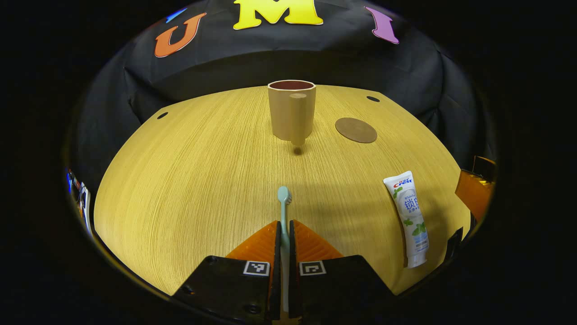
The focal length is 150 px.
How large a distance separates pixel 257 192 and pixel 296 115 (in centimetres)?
11.6

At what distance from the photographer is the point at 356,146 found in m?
0.23

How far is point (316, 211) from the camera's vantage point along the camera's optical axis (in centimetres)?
15.4

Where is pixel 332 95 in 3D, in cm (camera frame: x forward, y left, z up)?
(38.7, -14.0, 25.0)

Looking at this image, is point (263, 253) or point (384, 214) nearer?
point (263, 253)

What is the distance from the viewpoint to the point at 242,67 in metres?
0.40

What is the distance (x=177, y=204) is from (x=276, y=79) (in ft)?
1.79

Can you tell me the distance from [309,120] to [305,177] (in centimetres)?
10.3

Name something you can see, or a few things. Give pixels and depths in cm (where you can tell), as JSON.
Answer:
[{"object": "coaster", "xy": [355, 130], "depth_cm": 25.7}, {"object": "cup", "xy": [291, 111], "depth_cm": 16.3}, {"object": "toothpaste", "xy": [409, 217]}, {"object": "toothbrush", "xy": [284, 202], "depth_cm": 15.6}]

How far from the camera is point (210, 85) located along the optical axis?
437 mm

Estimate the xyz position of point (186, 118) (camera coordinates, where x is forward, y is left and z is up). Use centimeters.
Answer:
(32.5, 29.4, 15.9)

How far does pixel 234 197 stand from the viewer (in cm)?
16.8

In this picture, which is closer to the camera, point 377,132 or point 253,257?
point 253,257

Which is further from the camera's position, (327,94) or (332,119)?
(327,94)

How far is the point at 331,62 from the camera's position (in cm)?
40.4

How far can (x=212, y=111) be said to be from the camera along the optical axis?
33.5cm

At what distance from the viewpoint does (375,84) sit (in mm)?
452

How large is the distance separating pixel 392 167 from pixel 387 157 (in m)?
0.02
